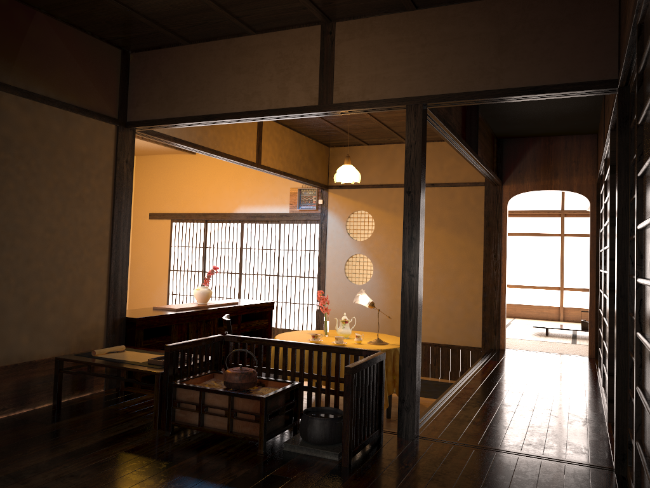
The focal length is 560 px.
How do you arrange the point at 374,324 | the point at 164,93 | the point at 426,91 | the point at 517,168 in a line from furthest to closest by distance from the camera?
the point at 374,324 > the point at 517,168 > the point at 164,93 > the point at 426,91

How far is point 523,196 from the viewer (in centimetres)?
1486

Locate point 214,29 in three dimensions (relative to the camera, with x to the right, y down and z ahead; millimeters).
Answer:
(-766, -1377, 3914)

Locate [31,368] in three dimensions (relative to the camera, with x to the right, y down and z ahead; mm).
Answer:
(-1903, 914, 3648)

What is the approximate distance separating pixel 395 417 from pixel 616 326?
2864 millimetres

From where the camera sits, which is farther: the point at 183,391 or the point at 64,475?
the point at 183,391

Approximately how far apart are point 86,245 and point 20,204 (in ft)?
1.96

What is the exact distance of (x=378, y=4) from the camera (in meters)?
3.45

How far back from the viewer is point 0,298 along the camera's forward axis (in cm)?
346

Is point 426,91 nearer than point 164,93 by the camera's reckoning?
Yes

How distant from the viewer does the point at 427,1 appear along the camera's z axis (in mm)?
3381

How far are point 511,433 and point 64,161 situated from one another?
3448 millimetres

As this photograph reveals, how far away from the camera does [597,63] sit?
9.95 feet

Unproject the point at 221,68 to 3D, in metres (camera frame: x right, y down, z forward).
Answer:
(-0.75, -1.15, 4.05)

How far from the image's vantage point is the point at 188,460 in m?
2.85

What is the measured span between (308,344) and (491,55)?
2.07 metres

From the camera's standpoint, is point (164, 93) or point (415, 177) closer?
point (415, 177)

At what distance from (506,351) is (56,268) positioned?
5.09m

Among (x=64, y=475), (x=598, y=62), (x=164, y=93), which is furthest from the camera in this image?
(x=164, y=93)

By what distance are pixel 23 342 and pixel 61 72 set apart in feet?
5.97

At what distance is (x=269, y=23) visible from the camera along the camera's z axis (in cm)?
379

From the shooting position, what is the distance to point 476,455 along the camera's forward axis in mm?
3082

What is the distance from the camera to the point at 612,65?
3.00 meters
